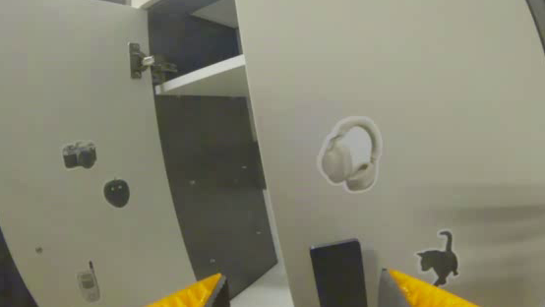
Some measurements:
Say how far the spot at pixel 193,202 is from the spot at pixel 109,280. [mm]
208 mm
Depth of the spot at pixel 112,245 from the viewer? [mm]
354 mm
Compare the depth of the spot at pixel 89,75 and the spot at pixel 197,245; which is closer to the camera?
the spot at pixel 89,75
Say the depth of the spot at pixel 193,202. [mm]
504 mm
